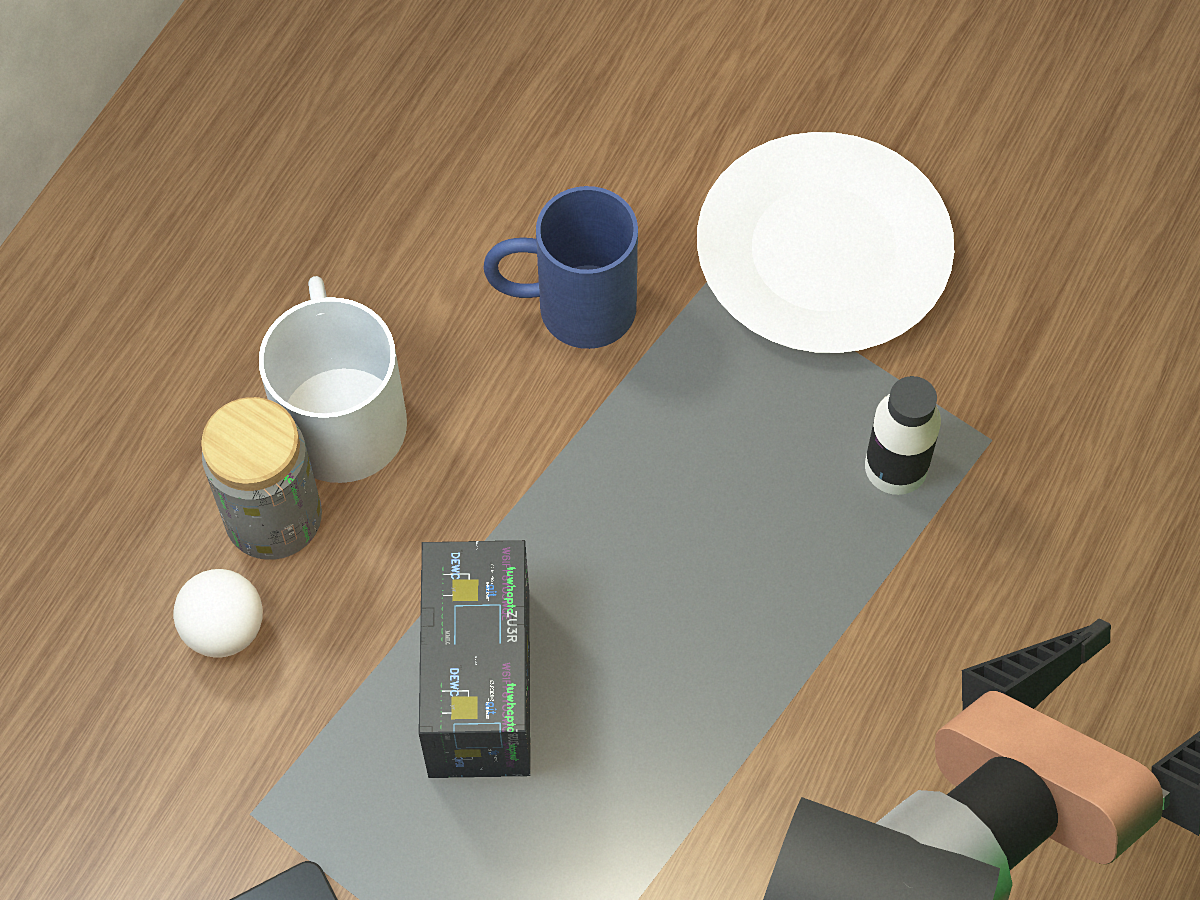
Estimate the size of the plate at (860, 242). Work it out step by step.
True size: about 17.9 cm
Edges: (697, 242), (953, 242)
Apparent size = 953 - 697 = 256 px
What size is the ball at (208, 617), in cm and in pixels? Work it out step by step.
True size: about 5.5 cm
Edges: (178, 632), (257, 593)
Apparent size = sqrt((257 - 178)^2 + (632 - 593)^2) = 88 px
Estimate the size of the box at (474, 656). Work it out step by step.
True size: about 14.8 cm
Edges: (474, 541), (474, 776)
Apparent size = 776 - 541 = 235 px
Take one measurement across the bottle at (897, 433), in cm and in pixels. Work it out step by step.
True size: about 4.2 cm
Edges: (872, 427), (935, 443)
Apparent size = sqrt((935 - 872)^2 + (443 - 427)^2) = 65 px
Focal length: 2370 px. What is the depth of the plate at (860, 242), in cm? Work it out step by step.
Distance from the camera = focal length * true size / apparent size = 2370 * 17.9 / 256 = 165.7 cm
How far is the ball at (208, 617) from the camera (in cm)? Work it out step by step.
Distance from the camera = focal length * true size / apparent size = 2370 * 5.5 / 88 = 148.1 cm
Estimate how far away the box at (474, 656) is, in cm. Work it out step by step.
Distance from the camera = focal length * true size / apparent size = 2370 * 14.8 / 235 = 149.3 cm
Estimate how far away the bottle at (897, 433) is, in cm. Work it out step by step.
Distance from the camera = focal length * true size / apparent size = 2370 * 4.2 / 65 = 153.1 cm
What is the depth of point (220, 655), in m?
1.517
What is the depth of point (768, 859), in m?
1.483
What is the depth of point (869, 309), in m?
1.647
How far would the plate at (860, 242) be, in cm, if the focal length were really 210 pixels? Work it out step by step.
Distance from the camera = focal length * true size / apparent size = 210 * 17.9 / 256 = 14.7 cm
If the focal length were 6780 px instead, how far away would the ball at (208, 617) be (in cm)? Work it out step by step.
Distance from the camera = focal length * true size / apparent size = 6780 * 5.5 / 88 = 423.8 cm
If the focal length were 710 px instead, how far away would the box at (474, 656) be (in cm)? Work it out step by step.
Distance from the camera = focal length * true size / apparent size = 710 * 14.8 / 235 = 44.7 cm
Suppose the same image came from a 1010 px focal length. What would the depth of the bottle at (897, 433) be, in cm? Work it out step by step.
Distance from the camera = focal length * true size / apparent size = 1010 * 4.2 / 65 = 65.3 cm
